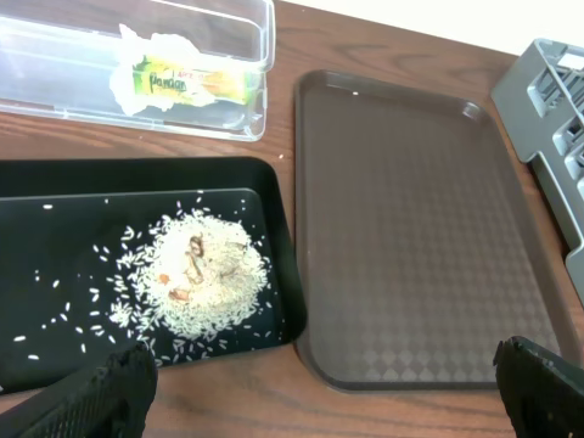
- Tell me the distance from the camera to pixel x=507, y=206.
- approximately 19.3 inches
- distance camera pixel x=83, y=123
- approximately 17.0 inches
- Give me the direct distance from pixel x=194, y=112 to pixel x=563, y=409.
- approximately 17.3 inches
- what is distance of pixel x=194, y=112 to the camera
- approximately 17.7 inches
- Is pixel x=566, y=270 farther from the camera than pixel x=366, y=325, or is it the other way around?
- pixel x=566, y=270
